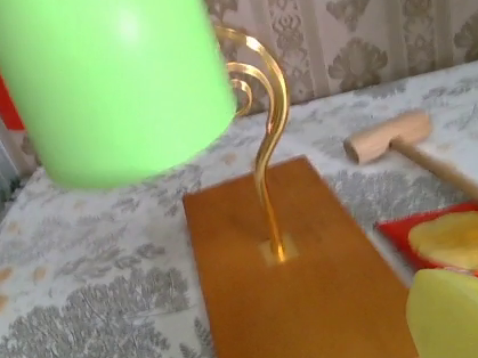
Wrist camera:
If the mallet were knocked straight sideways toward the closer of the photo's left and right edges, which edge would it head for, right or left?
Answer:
right
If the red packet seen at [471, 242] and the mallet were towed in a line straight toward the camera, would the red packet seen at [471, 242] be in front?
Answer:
yes
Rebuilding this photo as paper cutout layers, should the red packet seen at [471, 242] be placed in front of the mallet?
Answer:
yes
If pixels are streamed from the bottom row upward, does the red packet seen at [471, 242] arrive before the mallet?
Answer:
yes
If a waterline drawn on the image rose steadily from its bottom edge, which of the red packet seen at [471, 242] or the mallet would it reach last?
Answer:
the mallet
